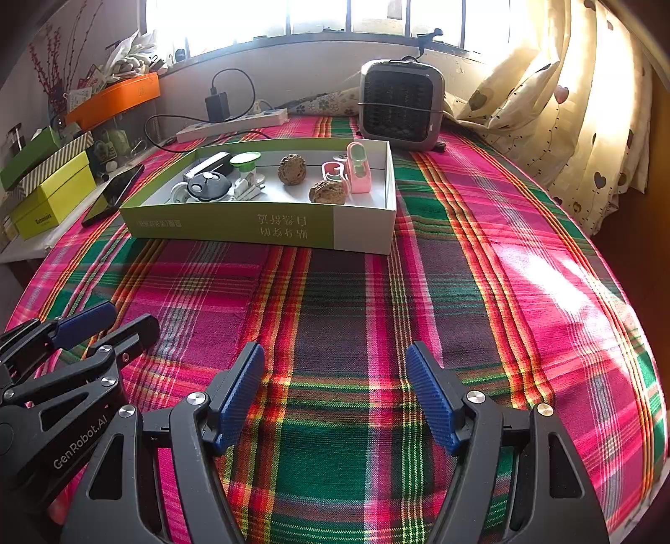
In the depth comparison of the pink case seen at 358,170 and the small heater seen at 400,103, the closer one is the pink case.
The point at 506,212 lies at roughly 9 inches from the camera.
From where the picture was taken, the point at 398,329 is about 5 inches away.
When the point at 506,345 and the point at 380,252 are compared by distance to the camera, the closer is the point at 506,345.
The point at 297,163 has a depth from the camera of 9 inches.
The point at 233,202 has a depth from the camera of 6 inches.
